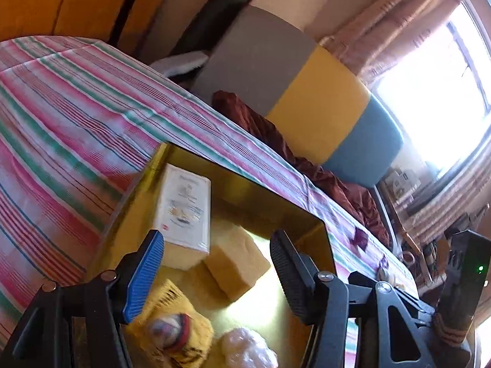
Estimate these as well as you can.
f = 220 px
> Which is nearer to us in this shot, the maroon cloth seen at <271, 137> or the shiny gold tray seen at <256, 190>? Return JSON.
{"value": "shiny gold tray"}
> How far is the white printed box seen at <185, 208> from the white plastic wad seen at <249, 354>? [centimeters] Return JSON.
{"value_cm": 14.6}
> Which one is closer up, the tan sponge block seen at <235, 264> or the white plastic wad seen at <249, 354>? Return JSON.
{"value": "white plastic wad"}
